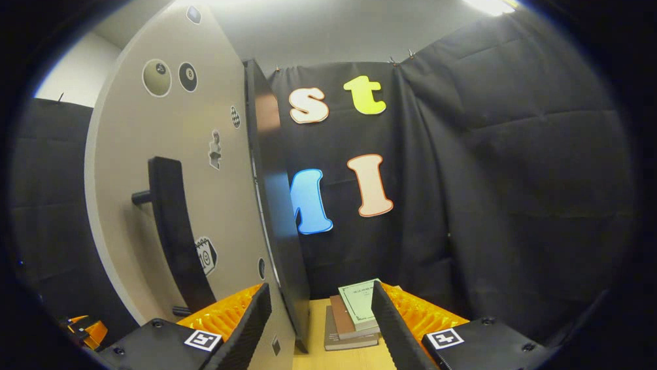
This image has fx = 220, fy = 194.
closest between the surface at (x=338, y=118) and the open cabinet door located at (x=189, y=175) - The open cabinet door located at (x=189, y=175)
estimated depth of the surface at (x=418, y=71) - 30.9 inches
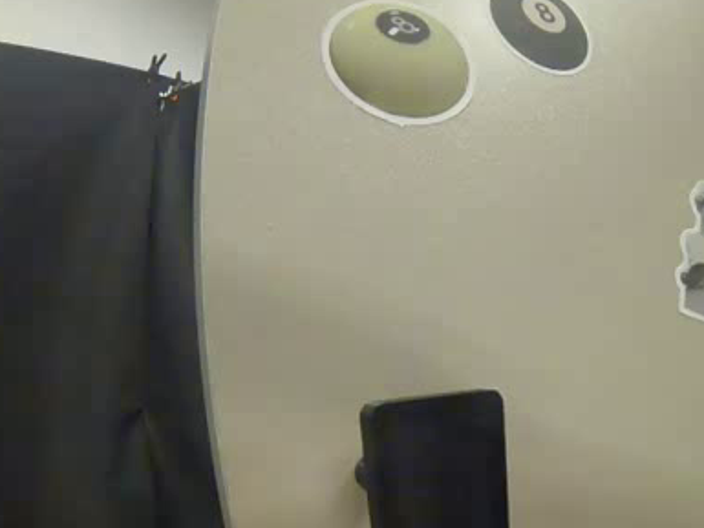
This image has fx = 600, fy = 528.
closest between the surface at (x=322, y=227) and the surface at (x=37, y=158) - The surface at (x=322, y=227)
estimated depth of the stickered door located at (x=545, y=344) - 6.3 inches
